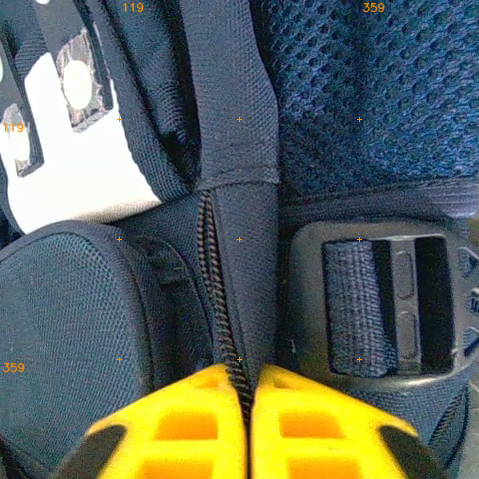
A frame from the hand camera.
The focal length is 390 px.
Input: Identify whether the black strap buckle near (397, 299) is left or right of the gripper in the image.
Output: right
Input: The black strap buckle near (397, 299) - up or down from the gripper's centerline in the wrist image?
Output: up
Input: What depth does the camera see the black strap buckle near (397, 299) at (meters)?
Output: 0.084 m
